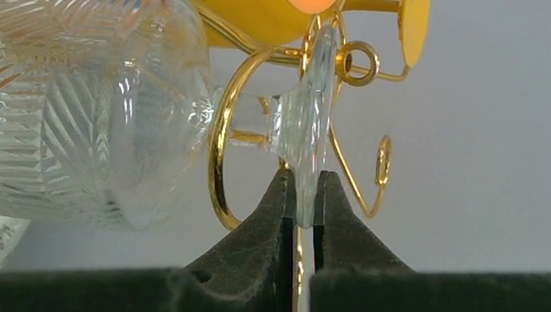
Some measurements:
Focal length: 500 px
- Verify: the spot at (x=71, y=122) has smaller depth from the camera than the spot at (x=406, y=102). Return a boolean.
- True
- Verify: the spot at (x=93, y=262) has smaller depth from the camera than the spot at (x=426, y=293). Return a boolean.
- False
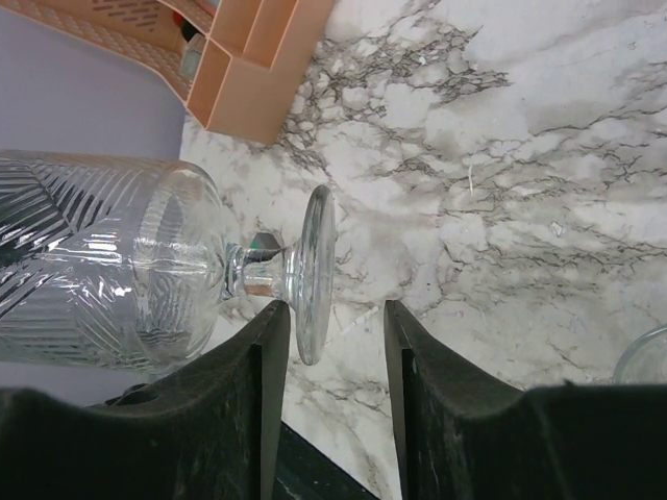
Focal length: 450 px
- Verify: the spot at (x=430, y=65) has smaller depth from the camera than the spot at (x=546, y=193). Return a boolean.
- False
- Verify: the spot at (x=170, y=73) has smaller depth from the camera than the spot at (x=363, y=100). Return a boolean.
- False
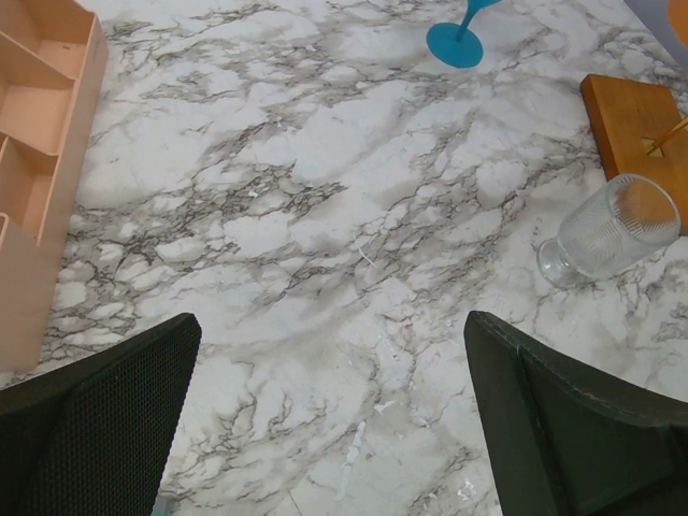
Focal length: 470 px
- Verify: the spot at (x=558, y=298) has smaller depth from the camera than the spot at (x=593, y=484). Return a boolean.
- False
- Verify: the spot at (x=425, y=414) has smaller depth from the camera than the spot at (x=12, y=452). Return a boolean.
- False
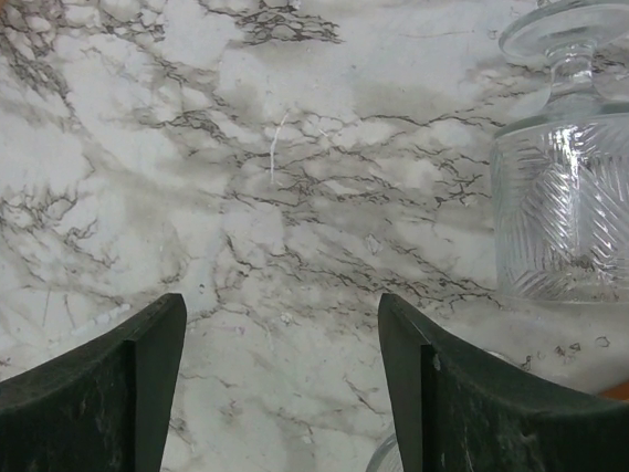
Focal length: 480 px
- Verify: the spot at (x=329, y=407) has smaller depth from the camera than the spot at (x=583, y=289). Return a boolean.
- False
- Verify: the spot at (x=342, y=406) has smaller depth from the camera than the spot at (x=566, y=409). Return a boolean.
- False
